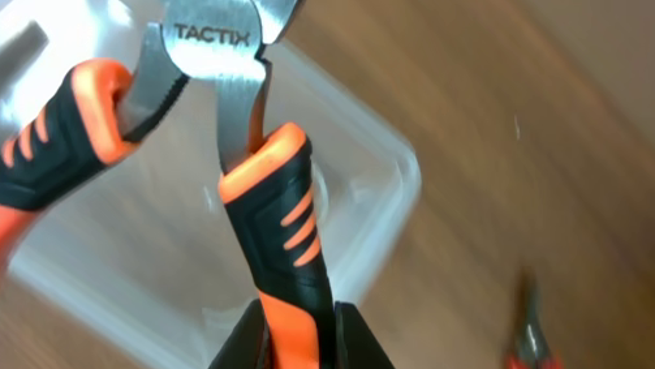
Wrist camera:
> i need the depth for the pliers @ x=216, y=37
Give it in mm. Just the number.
73
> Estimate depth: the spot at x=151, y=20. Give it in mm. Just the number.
326
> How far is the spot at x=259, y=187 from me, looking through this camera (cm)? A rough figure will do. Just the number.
8
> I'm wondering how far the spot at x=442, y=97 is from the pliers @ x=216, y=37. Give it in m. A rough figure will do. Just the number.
0.36
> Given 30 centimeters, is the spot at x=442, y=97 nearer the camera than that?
no
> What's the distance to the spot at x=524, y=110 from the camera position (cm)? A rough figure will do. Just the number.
43
